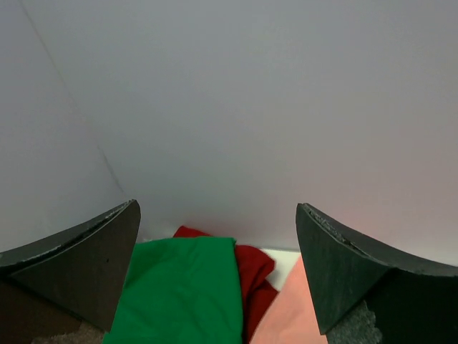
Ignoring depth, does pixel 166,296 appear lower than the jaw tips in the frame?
Yes.
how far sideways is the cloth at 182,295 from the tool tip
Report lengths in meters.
Looks like 0.066 m to the left.
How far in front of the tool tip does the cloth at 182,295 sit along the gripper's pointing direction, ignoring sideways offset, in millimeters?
Approx. 47 mm.
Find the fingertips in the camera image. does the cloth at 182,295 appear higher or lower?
The cloth at 182,295 is lower in the camera image.
